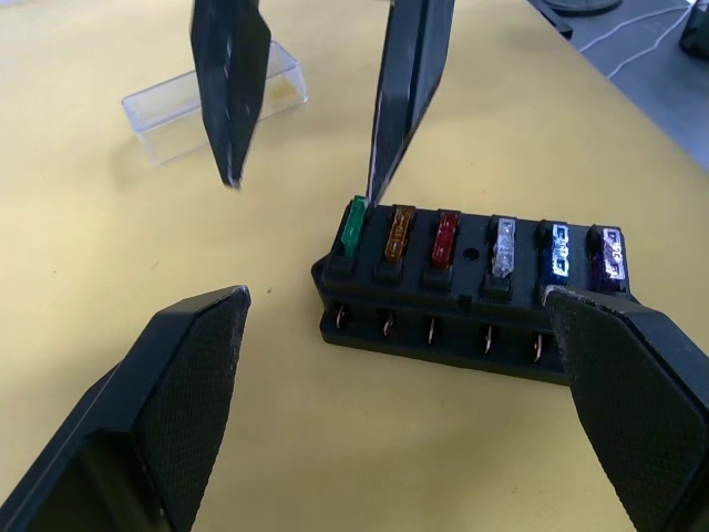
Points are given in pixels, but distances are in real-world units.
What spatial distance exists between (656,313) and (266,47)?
5.05 inches

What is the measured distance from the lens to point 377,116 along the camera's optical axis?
114 millimetres

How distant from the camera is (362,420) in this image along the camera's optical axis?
0.14 metres

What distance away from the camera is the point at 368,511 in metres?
0.12

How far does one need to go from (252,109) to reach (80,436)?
0.10 m

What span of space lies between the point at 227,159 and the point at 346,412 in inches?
3.44

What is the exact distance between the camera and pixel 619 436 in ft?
0.24

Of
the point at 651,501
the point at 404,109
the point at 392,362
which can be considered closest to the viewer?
the point at 651,501

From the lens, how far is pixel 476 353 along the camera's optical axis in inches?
5.51

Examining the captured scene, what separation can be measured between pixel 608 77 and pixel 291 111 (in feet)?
0.62

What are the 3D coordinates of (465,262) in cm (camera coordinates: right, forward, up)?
(3.5, 13.7, 0.1)

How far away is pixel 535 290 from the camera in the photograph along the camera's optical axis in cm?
12.9

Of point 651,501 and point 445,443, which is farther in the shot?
point 445,443

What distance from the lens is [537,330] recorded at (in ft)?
0.42

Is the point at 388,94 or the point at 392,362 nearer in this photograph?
the point at 388,94

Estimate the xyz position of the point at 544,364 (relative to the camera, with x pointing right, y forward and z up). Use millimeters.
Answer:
(59, 134, -30)

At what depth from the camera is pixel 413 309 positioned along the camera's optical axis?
13.5cm

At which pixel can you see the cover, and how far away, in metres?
(212, 100), 0.120 metres
